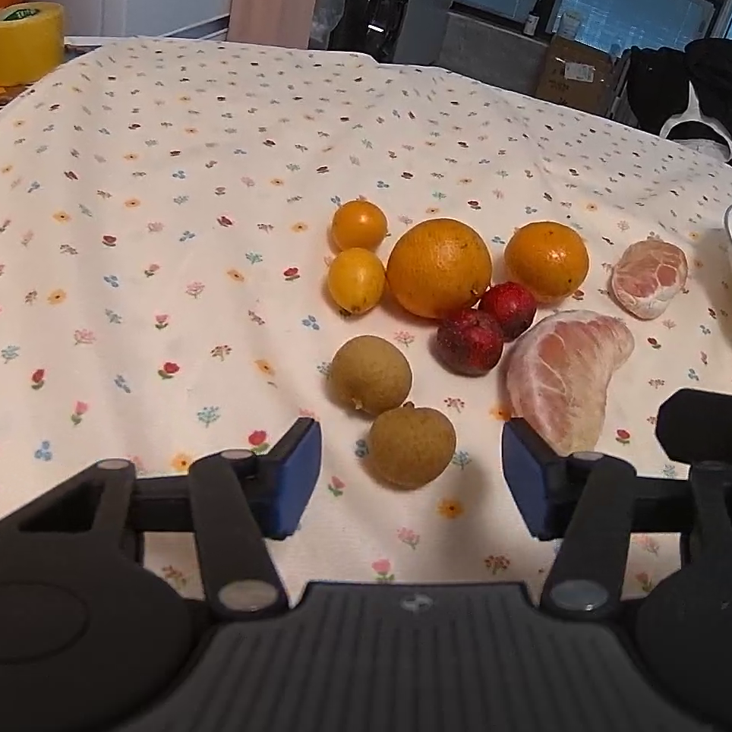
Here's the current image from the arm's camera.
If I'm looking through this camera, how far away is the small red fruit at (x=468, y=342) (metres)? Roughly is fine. 0.21 metres
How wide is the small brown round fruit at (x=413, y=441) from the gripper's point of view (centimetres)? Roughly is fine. 3 centimetres
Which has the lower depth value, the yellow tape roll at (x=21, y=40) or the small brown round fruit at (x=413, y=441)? The small brown round fruit
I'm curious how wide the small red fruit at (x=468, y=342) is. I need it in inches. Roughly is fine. 1 inch
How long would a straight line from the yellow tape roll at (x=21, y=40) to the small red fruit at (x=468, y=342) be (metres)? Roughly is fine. 0.39 metres
